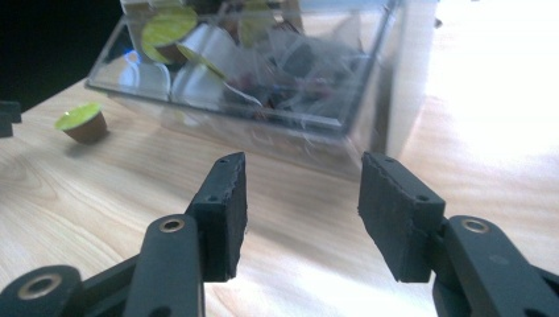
From the lens, the spot at pixel (177, 68) is about 241 millimeters away.
The spot at pixel (286, 99) lies at a distance from the spot at pixel (404, 152) of about 104 millimeters.
The z-distance from the camera to the spot at pixel (99, 200) is 263 millimeters.
The camera is separated from the spot at pixel (404, 152) by 224 millimeters.
The scene depth at the spot at pixel (286, 99) is 194 millimeters.
Looking through the camera, the spot at pixel (504, 29) is about 326 millimeters away.
From the viewpoint of this photo, the spot at pixel (343, 233) is 185 millimeters away.
